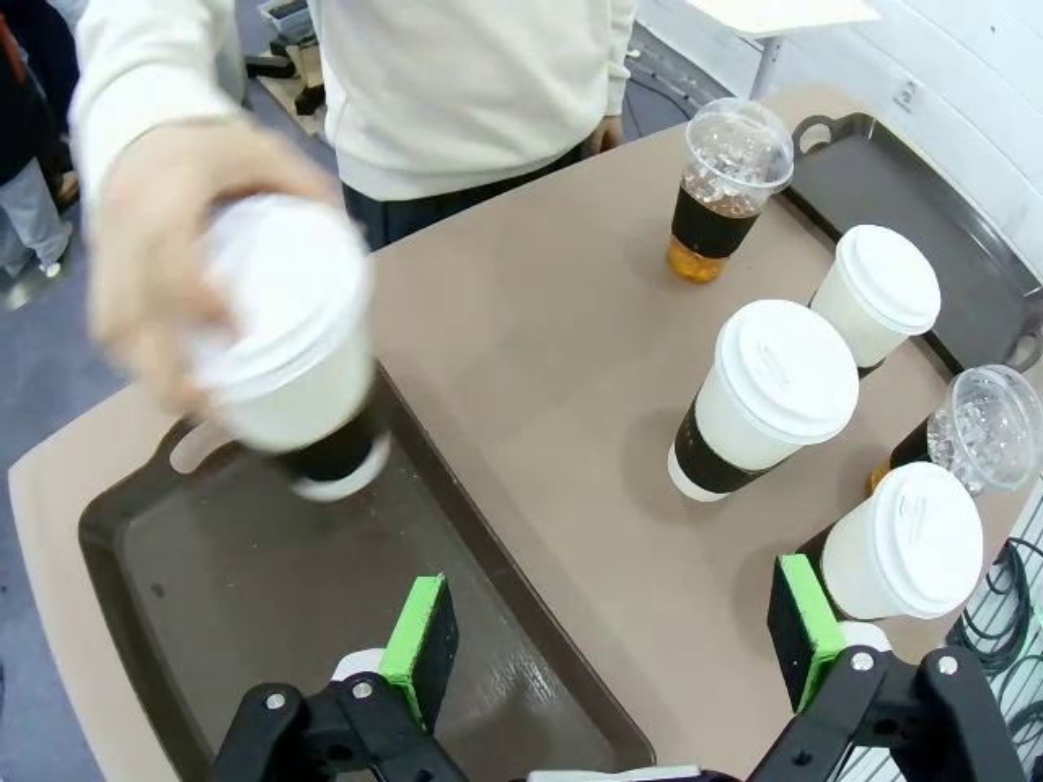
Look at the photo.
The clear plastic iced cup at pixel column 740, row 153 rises 7 inches from the table.
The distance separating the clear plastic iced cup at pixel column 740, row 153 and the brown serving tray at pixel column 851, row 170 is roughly 15 inches.
